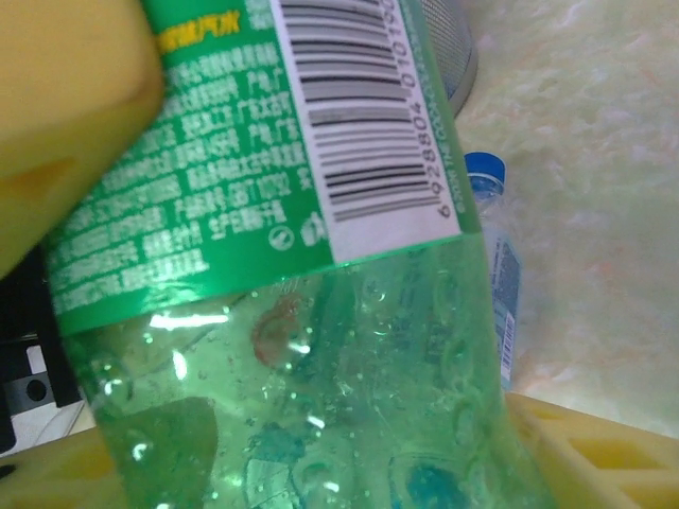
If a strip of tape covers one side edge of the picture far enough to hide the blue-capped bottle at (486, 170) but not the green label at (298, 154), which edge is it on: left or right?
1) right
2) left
1)

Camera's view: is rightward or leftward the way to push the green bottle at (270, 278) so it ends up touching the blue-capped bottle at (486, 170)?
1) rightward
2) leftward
1)

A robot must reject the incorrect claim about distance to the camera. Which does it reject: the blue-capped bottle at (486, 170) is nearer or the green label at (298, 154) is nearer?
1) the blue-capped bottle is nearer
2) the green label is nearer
1)

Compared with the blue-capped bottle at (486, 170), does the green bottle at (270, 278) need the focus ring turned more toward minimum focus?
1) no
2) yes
2)

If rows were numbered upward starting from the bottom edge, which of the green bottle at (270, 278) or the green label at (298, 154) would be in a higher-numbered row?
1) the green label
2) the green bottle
1)

